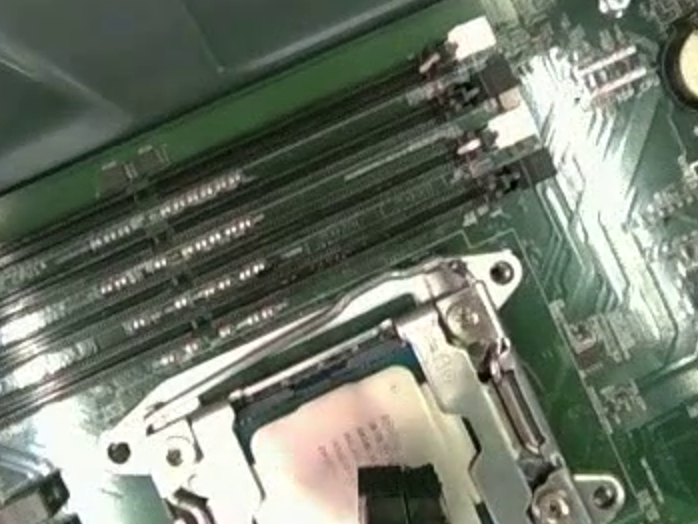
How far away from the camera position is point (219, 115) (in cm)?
17.7

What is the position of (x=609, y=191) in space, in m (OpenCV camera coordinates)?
(0.060, -0.017, 0.183)

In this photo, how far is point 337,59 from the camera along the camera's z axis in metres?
0.177

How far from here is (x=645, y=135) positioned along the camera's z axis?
183 millimetres

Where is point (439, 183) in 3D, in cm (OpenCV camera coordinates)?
(2.0, -1.8, 17.8)

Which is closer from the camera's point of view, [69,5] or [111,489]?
[69,5]

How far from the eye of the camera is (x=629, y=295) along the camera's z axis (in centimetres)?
18.4

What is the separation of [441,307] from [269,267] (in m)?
0.039

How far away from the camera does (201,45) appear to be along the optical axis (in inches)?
5.52

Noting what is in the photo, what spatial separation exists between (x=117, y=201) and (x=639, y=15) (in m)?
0.128

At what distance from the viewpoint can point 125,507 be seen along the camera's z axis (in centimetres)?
18.1

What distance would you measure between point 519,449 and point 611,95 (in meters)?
0.083

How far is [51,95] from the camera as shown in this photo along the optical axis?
135mm

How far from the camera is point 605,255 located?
0.602ft

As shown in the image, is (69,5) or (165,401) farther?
(165,401)

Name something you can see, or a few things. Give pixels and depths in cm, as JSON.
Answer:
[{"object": "cpu", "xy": [321, 449], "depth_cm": 17.4}]

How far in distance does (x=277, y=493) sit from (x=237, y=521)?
0.42 inches
